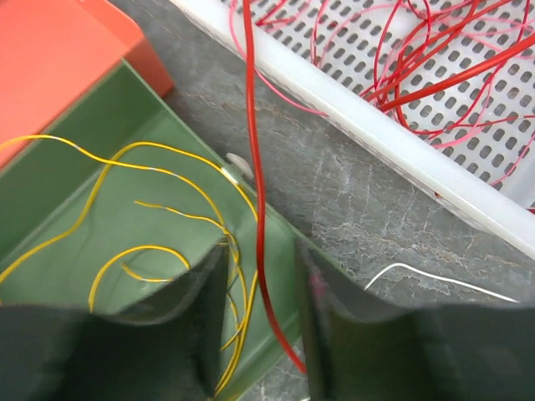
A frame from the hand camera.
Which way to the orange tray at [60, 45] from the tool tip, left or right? Left
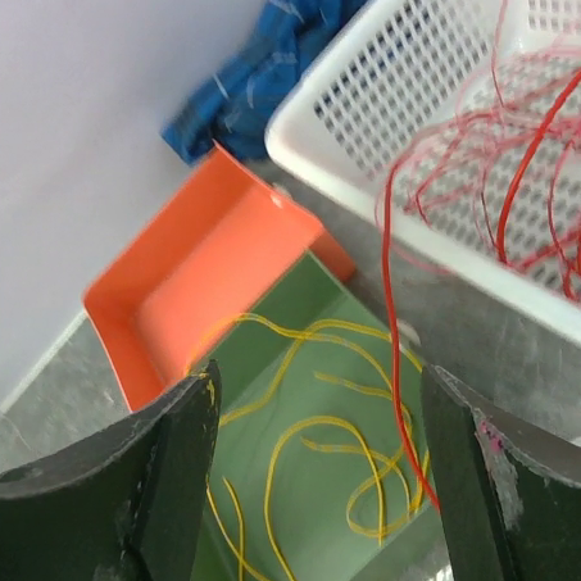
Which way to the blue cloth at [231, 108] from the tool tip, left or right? Left
